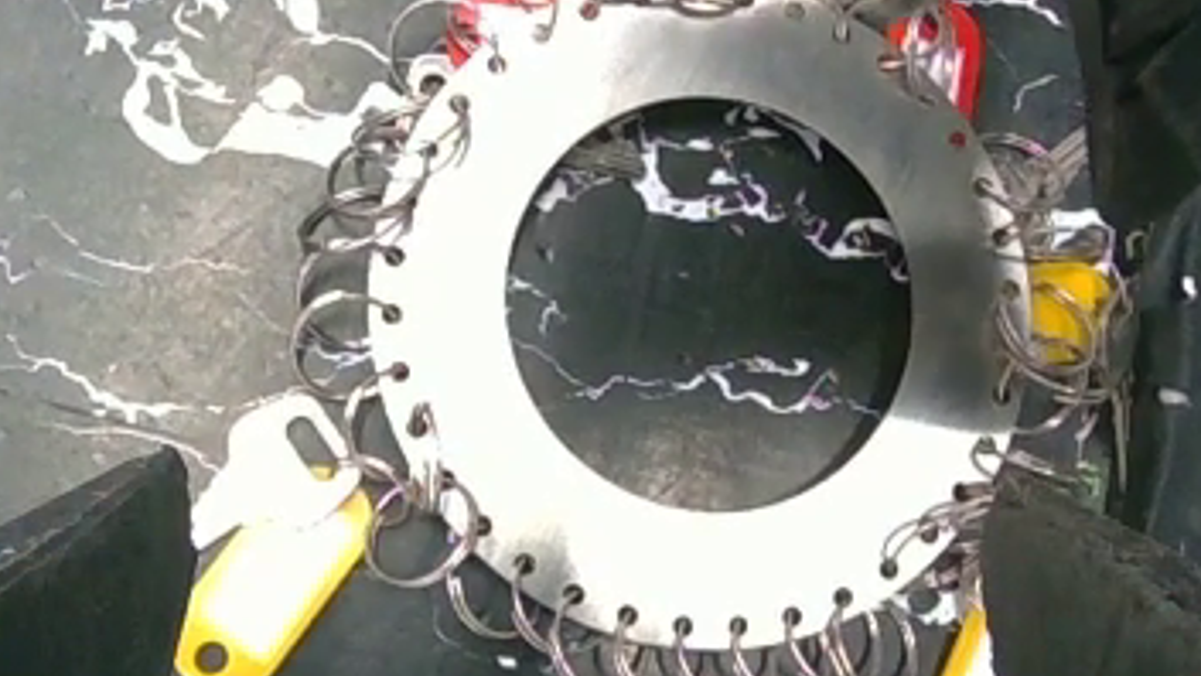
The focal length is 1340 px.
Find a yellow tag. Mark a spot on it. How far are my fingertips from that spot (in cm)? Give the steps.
Where the fingertips would meet: at (569, 497), depth ≈ 14.9 cm
Yellow tag: at (274, 575), depth ≈ 25.8 cm
Forward = object depth − fingertip depth = 25.8 − 14.9 = 10.9 cm
Right of the fingertips ≈ -5.8 cm
Down from the fingertips ≈ 2.9 cm
Straight-line distance = √(forward² + right² + down²) = √(10.9² + (-5.8)² + 2.9²) = 12.7 cm
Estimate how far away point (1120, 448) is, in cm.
29.9
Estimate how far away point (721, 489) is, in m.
0.278
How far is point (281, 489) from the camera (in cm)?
26.1
